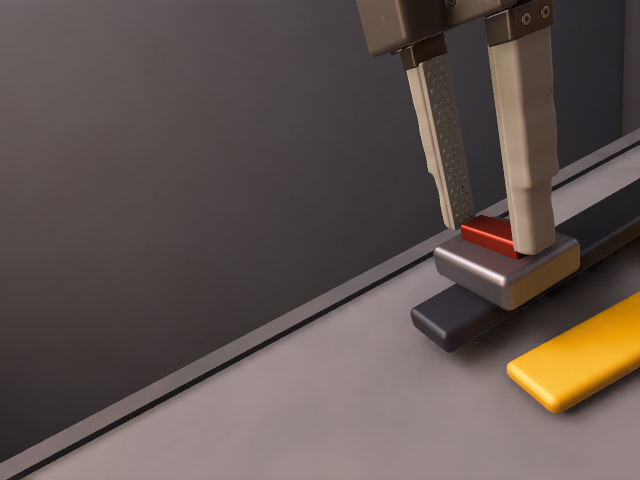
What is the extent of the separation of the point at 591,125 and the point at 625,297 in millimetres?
2484

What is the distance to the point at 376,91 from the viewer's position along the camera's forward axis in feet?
5.08

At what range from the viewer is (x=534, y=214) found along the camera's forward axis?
0.544 ft

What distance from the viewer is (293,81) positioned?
140.9 cm

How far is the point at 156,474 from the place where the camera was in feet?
0.65

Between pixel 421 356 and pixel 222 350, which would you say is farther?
pixel 222 350

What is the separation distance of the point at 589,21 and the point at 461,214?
95.13 inches

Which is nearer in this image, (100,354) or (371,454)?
(371,454)

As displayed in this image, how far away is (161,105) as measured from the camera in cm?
126.6

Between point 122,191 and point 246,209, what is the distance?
45.9 cm

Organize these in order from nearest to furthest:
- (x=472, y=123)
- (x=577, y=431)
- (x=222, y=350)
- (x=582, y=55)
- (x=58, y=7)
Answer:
(x=577, y=431)
(x=222, y=350)
(x=58, y=7)
(x=472, y=123)
(x=582, y=55)

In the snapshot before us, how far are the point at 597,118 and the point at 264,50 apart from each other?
2.01 m

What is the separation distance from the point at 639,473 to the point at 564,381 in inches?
1.48

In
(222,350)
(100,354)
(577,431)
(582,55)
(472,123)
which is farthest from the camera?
(582,55)

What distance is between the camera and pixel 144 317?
1.45m

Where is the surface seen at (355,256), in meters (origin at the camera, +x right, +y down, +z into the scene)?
(0.175, 0.082, 1.748)

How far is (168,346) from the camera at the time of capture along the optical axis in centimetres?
152.5

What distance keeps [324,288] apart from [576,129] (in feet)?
5.74

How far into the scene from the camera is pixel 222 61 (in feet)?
4.26

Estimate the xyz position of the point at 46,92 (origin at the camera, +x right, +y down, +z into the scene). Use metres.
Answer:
(-0.881, -0.475, 1.139)

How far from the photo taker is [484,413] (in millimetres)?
169

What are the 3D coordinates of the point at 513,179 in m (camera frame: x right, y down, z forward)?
(0.089, -0.028, 0.162)

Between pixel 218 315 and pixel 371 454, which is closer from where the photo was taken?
pixel 371 454
